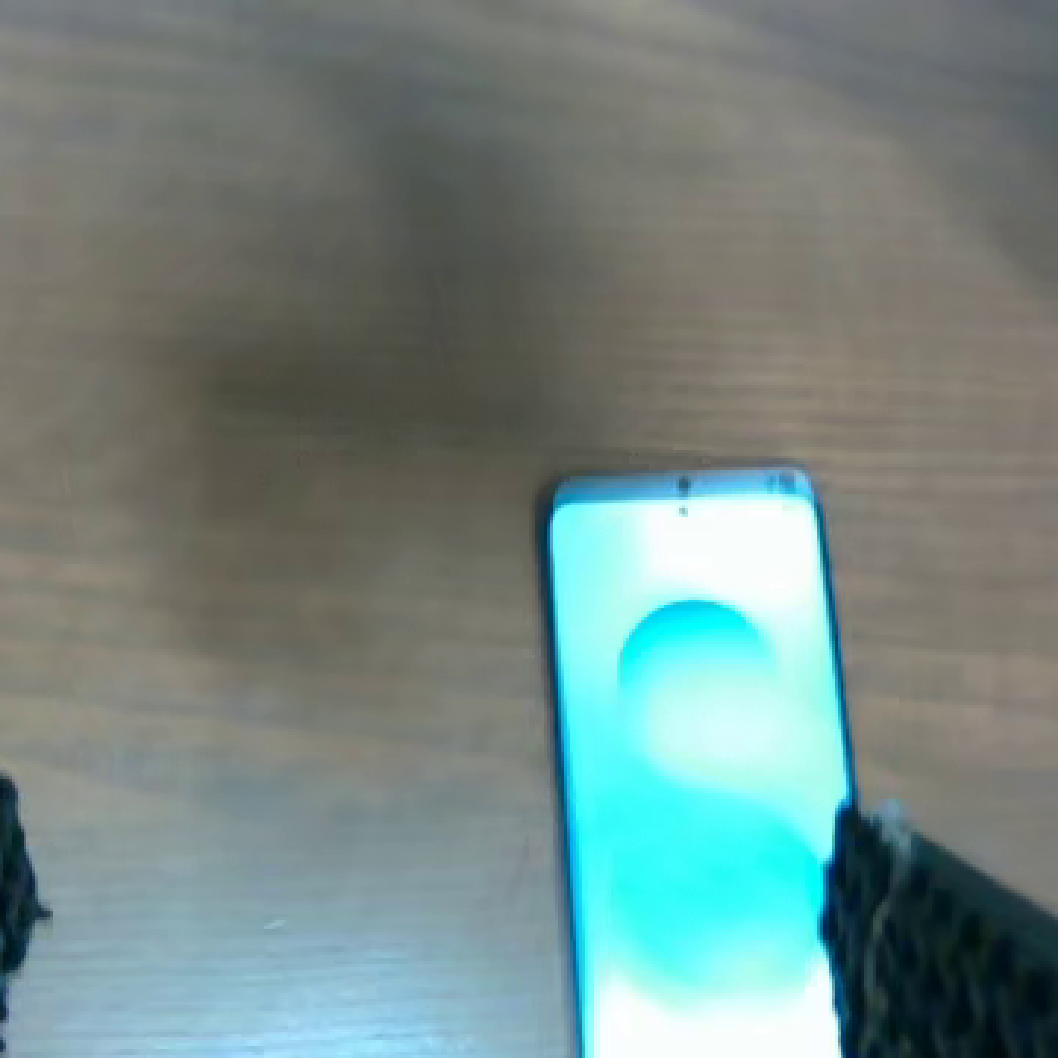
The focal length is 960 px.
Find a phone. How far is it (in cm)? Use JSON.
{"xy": [700, 703], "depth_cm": 21.8}
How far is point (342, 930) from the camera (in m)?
0.21
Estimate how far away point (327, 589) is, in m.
0.22
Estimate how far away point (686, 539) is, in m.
0.22
